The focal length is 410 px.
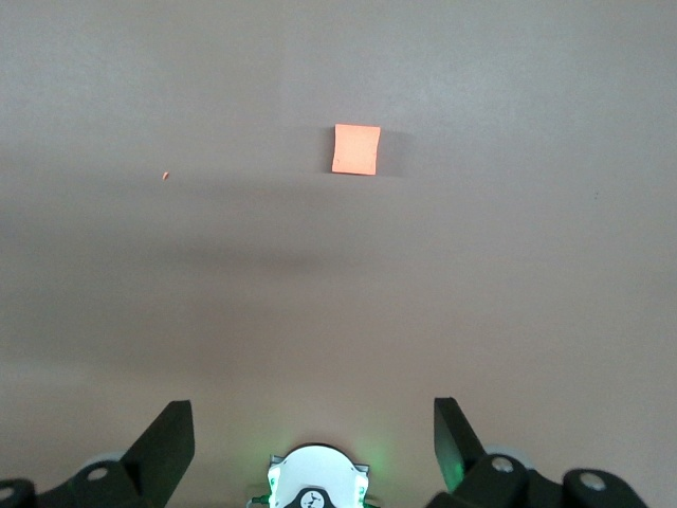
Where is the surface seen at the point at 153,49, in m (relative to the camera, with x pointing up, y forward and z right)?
(0.296, 0.582, -0.269)

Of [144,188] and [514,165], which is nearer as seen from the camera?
[514,165]

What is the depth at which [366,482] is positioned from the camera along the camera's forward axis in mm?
756

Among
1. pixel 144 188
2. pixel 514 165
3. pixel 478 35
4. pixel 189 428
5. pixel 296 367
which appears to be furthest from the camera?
pixel 296 367

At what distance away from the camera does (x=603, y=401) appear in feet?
2.303

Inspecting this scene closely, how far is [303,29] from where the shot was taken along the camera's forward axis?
56.2cm

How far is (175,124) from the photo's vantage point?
2.007 feet

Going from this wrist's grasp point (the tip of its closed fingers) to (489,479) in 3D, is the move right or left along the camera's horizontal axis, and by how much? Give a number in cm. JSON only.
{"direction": "right", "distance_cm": 4.7}

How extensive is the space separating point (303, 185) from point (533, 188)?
345mm

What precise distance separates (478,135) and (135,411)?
0.777 m

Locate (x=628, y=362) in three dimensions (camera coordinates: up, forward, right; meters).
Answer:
(-0.178, 0.677, 0.480)

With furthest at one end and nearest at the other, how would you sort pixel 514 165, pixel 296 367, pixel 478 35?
pixel 296 367, pixel 514 165, pixel 478 35

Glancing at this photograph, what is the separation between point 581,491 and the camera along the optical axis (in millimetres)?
92

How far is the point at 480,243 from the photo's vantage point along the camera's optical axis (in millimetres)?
635

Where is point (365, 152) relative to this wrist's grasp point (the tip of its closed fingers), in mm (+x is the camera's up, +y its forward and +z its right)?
(197, 384, 43)

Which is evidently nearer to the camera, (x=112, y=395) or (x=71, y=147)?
(x=71, y=147)

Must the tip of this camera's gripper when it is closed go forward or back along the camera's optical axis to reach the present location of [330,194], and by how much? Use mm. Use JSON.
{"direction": "forward", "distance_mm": 465}

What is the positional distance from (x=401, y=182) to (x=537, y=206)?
20.9 centimetres

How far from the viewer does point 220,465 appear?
31.52 inches

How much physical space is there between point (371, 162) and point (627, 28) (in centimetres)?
38.1

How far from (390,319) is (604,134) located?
16.39 inches

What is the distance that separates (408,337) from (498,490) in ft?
1.992

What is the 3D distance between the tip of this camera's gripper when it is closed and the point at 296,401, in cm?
62.0

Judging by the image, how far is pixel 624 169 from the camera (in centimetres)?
58.8

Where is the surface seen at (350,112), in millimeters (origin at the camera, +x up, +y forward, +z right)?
(207, 591, 14)

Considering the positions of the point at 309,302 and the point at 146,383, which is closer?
the point at 309,302

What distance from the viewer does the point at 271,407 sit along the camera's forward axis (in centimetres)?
75.2
